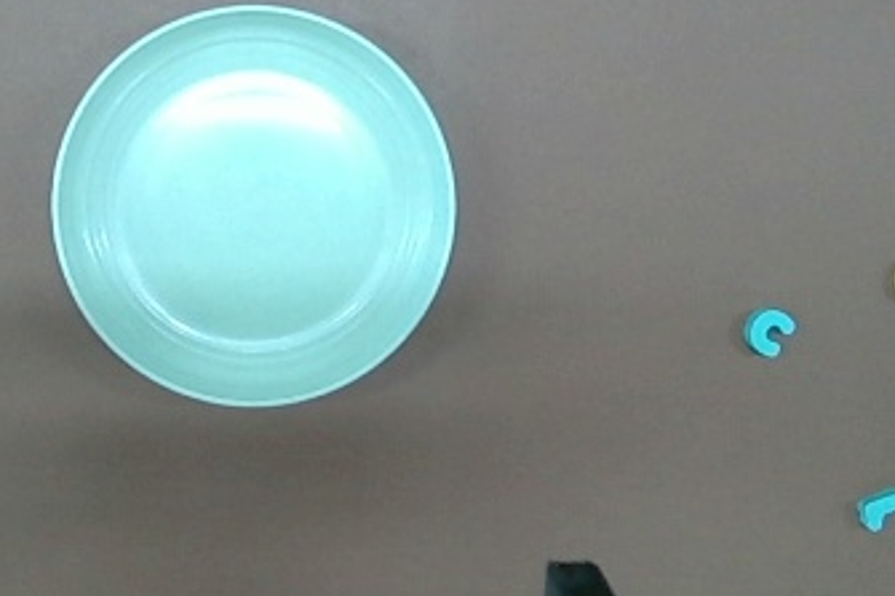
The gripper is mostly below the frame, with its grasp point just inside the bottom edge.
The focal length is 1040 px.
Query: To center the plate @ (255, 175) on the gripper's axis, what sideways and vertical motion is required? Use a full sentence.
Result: The sideways and vertical offset from the gripper's axis to the plate @ (255, 175) is 17 mm left and 40 mm up.
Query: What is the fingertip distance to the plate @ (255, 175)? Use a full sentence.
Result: Measured at the fingertips, my distance to the plate @ (255, 175) is 368 mm.
